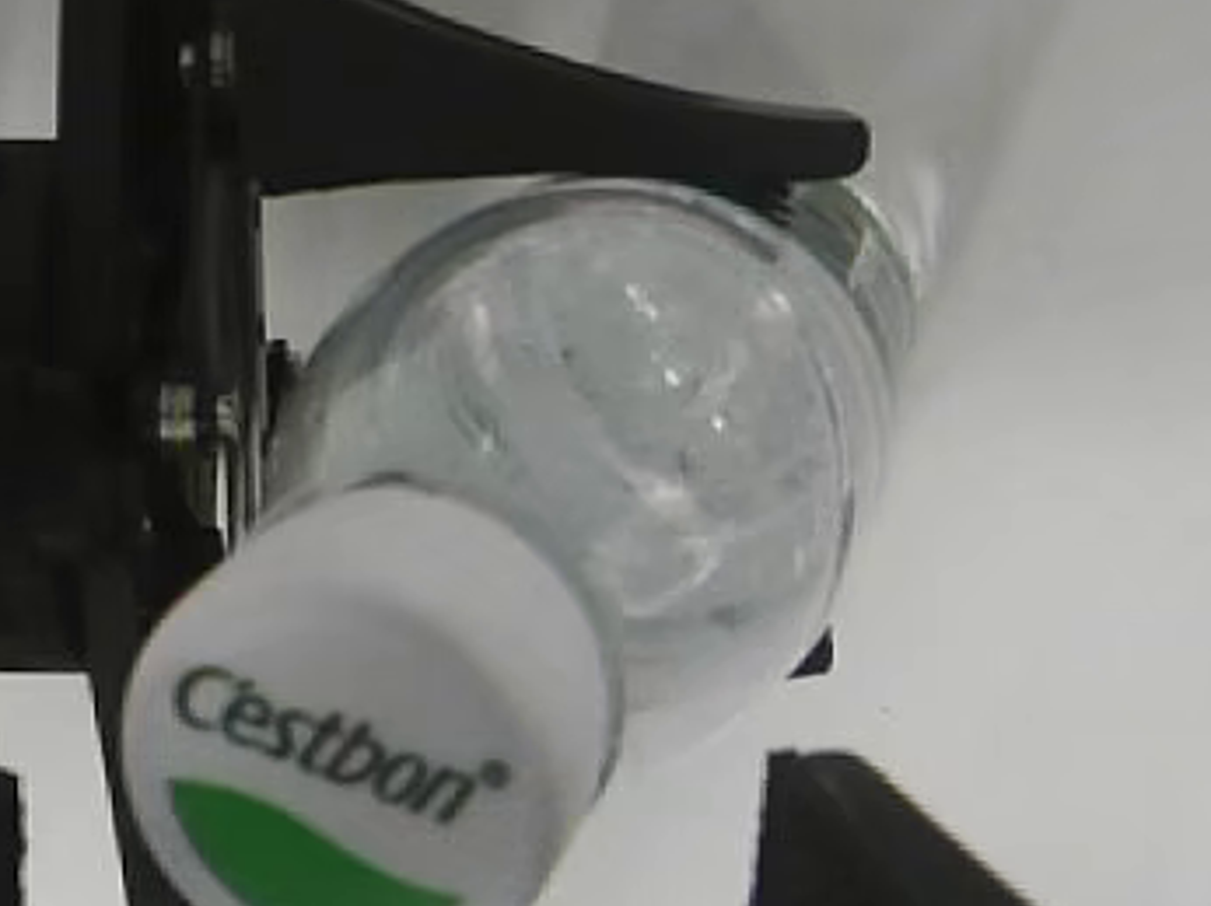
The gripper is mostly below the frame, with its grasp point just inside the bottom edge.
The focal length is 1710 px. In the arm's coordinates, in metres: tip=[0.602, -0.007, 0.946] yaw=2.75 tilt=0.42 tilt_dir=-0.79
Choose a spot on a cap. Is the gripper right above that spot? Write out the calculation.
Cap: pixel (369, 753)
Where the gripper would land: (391, 889)
Error right in the picture ≈ -0.002 m
Error up in the picture ≈ 0.010 m
Picture right, in the arm's axes = (cos(yaw), sin(yaw)) = (cos(2.75), sin(2.75)) = (-0.924, 0.382)
Picture up, in the arm's axes = (-sin(yaw), cos(yaw)) = (-0.382, -0.924)
Move = error right * picture right + error up * picture up = -0.002 * (-0.924, 0.382) + 0.010 * (-0.382, -0.924) = (-0.002, -0.010) m
New position = tip + move = (0.602, -0.007) + (-0.002, -0.010) = (0.600, -0.017) m
Distance to move = sqrt((-0.002)^2 + (-0.010)^2) = 0.010 m
Lined up (within 0.02 m)? 0.010 < 0.02, so yes
